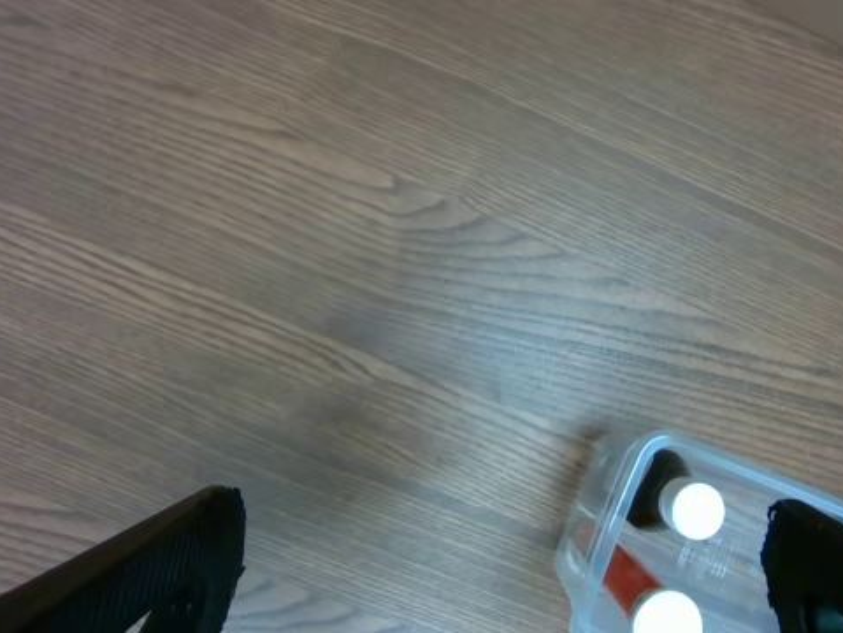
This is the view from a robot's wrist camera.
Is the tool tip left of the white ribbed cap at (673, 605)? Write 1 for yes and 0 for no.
1

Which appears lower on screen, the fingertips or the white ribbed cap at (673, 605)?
the white ribbed cap at (673, 605)

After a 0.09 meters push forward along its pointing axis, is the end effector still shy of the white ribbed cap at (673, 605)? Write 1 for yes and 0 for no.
1

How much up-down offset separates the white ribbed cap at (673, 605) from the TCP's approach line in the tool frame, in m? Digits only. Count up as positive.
-0.173

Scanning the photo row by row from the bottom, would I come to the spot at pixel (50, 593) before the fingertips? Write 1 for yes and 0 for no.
1

